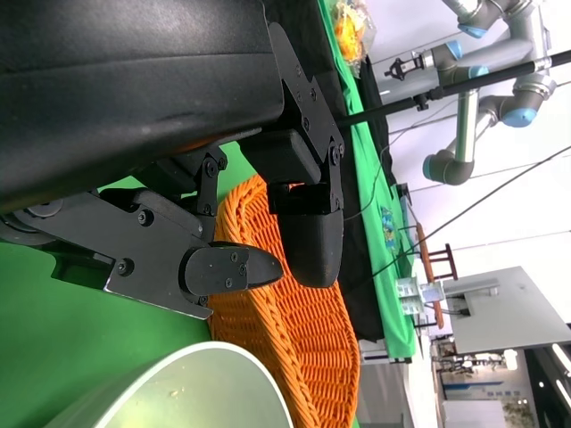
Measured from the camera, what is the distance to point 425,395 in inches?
50.49

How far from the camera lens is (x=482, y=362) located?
498.3 centimetres

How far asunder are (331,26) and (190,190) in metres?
0.86

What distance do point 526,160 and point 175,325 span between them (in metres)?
1.96

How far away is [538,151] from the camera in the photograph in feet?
5.59

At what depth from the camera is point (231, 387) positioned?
239mm

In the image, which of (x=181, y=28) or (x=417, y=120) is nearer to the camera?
(x=181, y=28)

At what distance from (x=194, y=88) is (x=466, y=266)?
2206 millimetres

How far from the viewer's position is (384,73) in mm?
1372

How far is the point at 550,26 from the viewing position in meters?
1.44

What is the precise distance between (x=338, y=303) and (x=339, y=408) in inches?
4.98

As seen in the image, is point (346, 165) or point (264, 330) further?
point (346, 165)

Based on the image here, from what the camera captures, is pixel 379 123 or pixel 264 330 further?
pixel 379 123

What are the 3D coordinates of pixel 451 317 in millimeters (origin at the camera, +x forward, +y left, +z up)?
(1380, -640, -413)

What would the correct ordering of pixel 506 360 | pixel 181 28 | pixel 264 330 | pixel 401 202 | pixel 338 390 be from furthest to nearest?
1. pixel 506 360
2. pixel 401 202
3. pixel 338 390
4. pixel 264 330
5. pixel 181 28

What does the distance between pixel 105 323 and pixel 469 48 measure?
180.4 cm

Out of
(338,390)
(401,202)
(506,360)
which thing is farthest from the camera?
(506,360)

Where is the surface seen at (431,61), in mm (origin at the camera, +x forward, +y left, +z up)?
(1292, -524, 577)

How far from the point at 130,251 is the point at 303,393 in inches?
9.97

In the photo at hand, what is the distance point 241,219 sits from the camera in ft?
0.88

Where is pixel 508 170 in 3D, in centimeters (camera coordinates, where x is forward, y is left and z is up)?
(177.2, -111.5, 22.7)

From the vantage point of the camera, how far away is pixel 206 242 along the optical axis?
0.11 m

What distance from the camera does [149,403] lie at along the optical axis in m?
0.23
